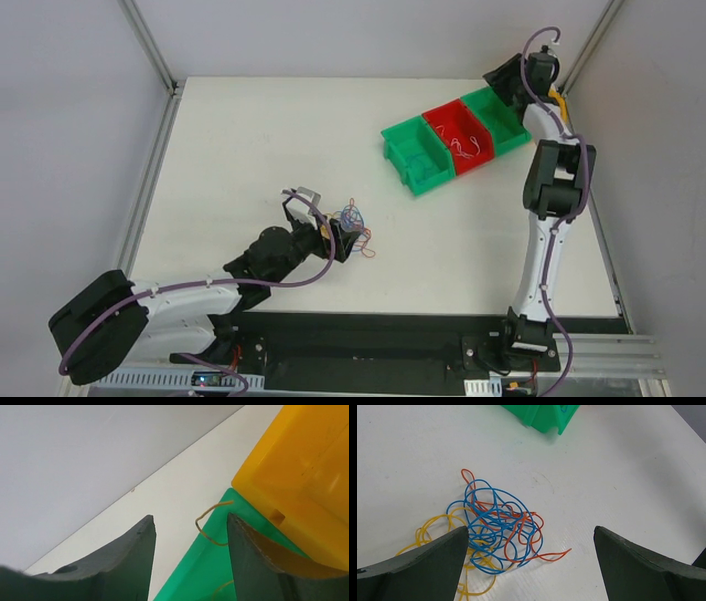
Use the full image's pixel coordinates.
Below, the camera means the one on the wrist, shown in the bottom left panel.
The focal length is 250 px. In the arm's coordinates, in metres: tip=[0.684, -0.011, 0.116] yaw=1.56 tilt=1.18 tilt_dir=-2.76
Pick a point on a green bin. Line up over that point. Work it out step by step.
Green bin: at (199, 588)
Where the gripper would land: (217, 519)
Offset right in the picture ≈ -0.037 m
Offset up in the picture ≈ -0.054 m
Picture right, in the arm's axes = (cos(yaw), sin(yaw)) = (cos(1.56), sin(1.56)) = (0.011, 1.000)
Picture up, in the arm's axes = (-sin(yaw), cos(yaw)) = (-1.000, 0.011)
Move = offset right × picture right + offset up × picture up = -0.037 × (0.011, 1.000) + (-0.054) × (-1.000, 0.011) = (0.054, -0.038) m
Target = tip + move = (0.684, -0.011) + (0.054, -0.038) = (0.738, -0.049) m
Length of the move = √(0.054² + (-0.038)²) = 0.066 m
Lined up already (within 0.02 m)? 0.066 ≥ 0.02, so no
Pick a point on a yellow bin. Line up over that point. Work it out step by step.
Yellow bin: at (328, 461)
Where the gripper would land: (217, 519)
Offset right in the picture ≈ 0.057 m
Offset up in the picture ≈ 0.041 m
Picture right, in the arm's axes = (cos(yaw), sin(yaw)) = (cos(1.56), sin(1.56)) = (0.011, 1.000)
Picture up, in the arm's axes = (-sin(yaw), cos(yaw)) = (-1.000, 0.011)
Move = offset right × picture right + offset up × picture up = 0.057 × (0.011, 1.000) + 0.041 × (-1.000, 0.011) = (-0.040, 0.057) m
Target = tip + move = (0.684, -0.011) + (-0.040, 0.057) = (0.644, 0.046) m
Length of the move = √((-0.040)² + 0.057²) = 0.070 m
Lined up already (within 0.02 m)? 0.070 ≥ 0.02, so no
